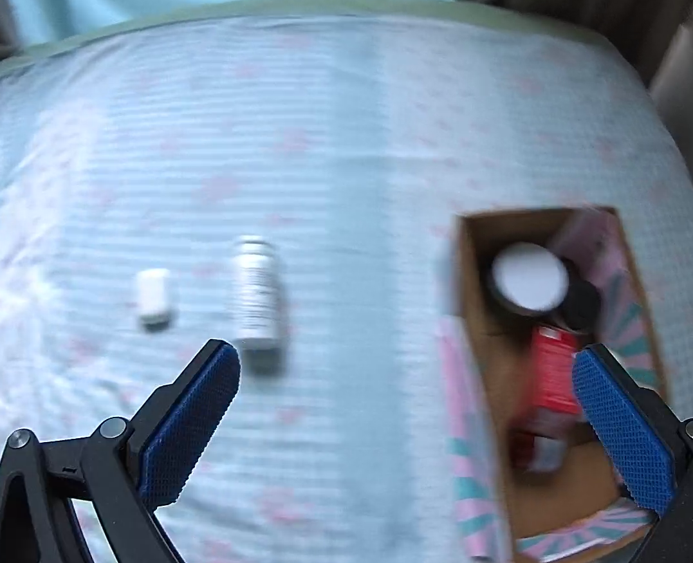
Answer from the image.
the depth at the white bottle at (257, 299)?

36.8cm

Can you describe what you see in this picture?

Your two blue-padded gripper fingers are over a pale blue patterned cloth, with a white bottle and a small white object on the left and an open cardboard box of items on the right.

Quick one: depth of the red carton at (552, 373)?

30.7cm

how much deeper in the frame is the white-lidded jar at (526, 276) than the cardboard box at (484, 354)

6.3cm

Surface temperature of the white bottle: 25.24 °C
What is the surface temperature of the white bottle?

The white bottle's surface temperature is 25.24 °C.

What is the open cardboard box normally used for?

Holding or storing things

